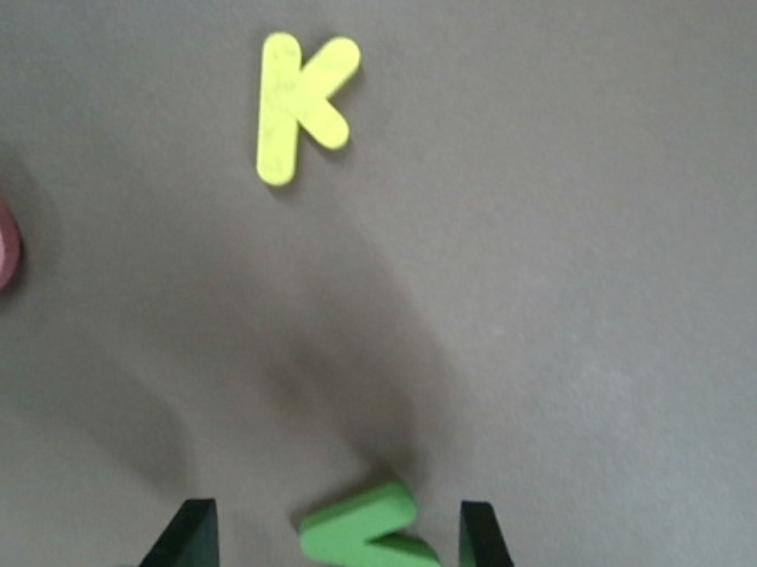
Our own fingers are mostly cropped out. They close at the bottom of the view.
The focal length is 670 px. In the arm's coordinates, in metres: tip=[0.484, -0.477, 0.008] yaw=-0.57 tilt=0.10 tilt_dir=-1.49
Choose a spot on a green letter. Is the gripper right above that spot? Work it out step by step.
Green letter: at (373, 552)
Spot straight below the gripper: (335, 545)
Offset right in the image ≈ 0.010 m
Offset up in the image ≈ -0.002 m
Image right, in the arm's axes = (cos(yaw), sin(yaw)) = (cos(-0.57), sin(-0.57)) = (0.842, -0.540)
Image up, in the arm's axes = (-sin(yaw), cos(yaw)) = (0.540, 0.842)
Move = offset right · image right + offset up · image up = 0.010 · (0.842, -0.540) + (-0.002) · (0.540, 0.842) = (0.007, -0.007) m
Goal = tip + move = (0.484, -0.477) + (0.007, -0.007) = (0.491, -0.484) m
Distance to move = √(0.007² + (-0.007)²) = 0.010 m
Lined up (within 0.02 m)? 0.010 < 0.02, so yes
